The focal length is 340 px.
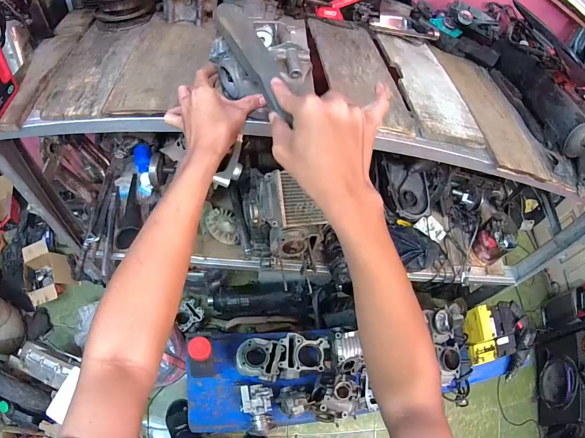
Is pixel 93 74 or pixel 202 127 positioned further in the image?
pixel 93 74

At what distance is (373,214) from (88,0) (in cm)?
82.7

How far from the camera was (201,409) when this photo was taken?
2.566 ft

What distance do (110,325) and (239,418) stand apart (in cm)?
67.1

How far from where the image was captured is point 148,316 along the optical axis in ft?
1.00

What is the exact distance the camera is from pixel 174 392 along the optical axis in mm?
1200

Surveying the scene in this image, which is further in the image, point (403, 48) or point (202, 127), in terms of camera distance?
point (403, 48)

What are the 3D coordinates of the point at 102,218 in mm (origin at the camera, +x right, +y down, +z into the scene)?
(-585, -11, 945)

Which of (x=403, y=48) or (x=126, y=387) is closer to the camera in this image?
(x=126, y=387)

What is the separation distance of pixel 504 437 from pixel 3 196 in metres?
2.91

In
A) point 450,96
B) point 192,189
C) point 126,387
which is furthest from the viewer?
point 450,96

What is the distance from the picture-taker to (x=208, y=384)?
32.11 inches

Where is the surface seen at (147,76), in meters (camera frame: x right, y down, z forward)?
(-0.233, -0.252, 0.509)

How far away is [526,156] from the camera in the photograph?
61.3 cm

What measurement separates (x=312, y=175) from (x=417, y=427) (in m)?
0.26

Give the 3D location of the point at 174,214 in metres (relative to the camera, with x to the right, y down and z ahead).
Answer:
(-0.123, -0.006, 0.344)

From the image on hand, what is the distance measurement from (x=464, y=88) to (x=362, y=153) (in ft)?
1.93

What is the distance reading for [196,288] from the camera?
1366mm

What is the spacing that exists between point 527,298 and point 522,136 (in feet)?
5.31

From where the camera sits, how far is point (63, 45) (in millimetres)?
549

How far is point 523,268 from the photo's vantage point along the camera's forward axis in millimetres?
1172

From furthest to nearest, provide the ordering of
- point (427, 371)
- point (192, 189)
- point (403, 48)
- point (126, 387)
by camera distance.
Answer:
point (403, 48), point (192, 189), point (427, 371), point (126, 387)

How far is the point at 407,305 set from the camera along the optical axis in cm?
30.5
